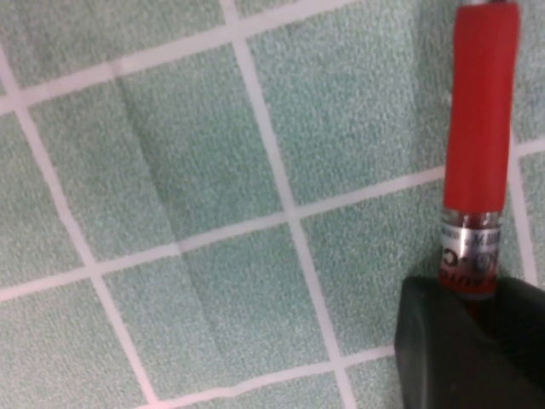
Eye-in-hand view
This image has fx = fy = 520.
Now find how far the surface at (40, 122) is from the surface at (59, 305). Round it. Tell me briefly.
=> It's about 0.04 m.
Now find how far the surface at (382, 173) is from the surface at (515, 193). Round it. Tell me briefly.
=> It's about 0.03 m.
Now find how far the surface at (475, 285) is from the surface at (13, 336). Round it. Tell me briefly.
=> It's about 0.11 m.
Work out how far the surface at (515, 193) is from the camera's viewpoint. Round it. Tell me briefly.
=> The depth is 0.11 m.
